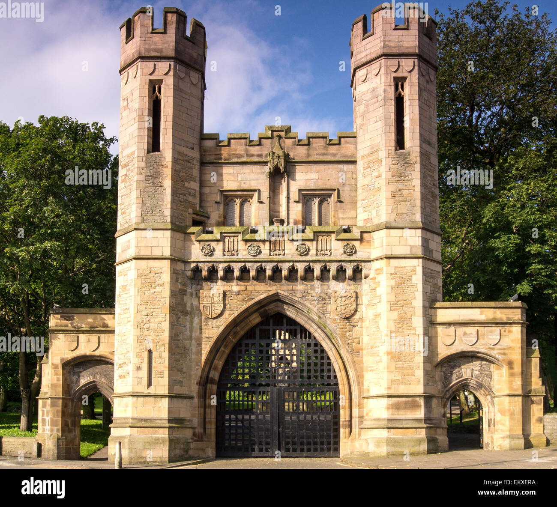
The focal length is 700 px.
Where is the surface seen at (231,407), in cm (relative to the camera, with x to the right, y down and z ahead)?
(-142, 465, 2106)

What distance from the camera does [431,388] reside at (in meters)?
19.7

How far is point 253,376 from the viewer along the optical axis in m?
22.1

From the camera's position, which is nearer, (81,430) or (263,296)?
(263,296)

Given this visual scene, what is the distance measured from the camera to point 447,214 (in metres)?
30.1

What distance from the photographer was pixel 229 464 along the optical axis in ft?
61.1

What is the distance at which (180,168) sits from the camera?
21.2 metres

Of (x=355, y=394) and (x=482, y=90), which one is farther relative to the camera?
(x=482, y=90)

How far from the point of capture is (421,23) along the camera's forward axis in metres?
21.8

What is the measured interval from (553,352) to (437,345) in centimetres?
1093

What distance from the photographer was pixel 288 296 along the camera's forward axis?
20.7m

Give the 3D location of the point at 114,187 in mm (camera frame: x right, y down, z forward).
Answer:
(-7296, -2928, 30969)

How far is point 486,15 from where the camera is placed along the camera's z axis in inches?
1184

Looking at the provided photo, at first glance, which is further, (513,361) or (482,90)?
(482,90)

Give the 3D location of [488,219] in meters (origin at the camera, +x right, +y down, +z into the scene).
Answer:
(7.37, -1.21, 24.39)

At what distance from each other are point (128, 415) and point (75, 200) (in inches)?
516

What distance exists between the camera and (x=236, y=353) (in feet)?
69.1

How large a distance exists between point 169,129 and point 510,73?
15594mm

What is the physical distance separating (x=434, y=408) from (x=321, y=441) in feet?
11.7

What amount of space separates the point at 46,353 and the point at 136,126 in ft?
29.2

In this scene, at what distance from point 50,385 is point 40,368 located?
278 inches
